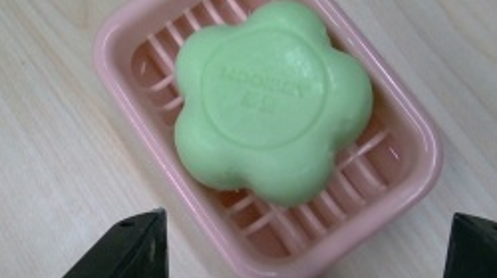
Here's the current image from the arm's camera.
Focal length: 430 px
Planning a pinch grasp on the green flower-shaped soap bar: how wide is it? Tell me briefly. roughly 5.8 cm
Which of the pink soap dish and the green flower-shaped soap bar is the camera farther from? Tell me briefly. Looks like the pink soap dish.
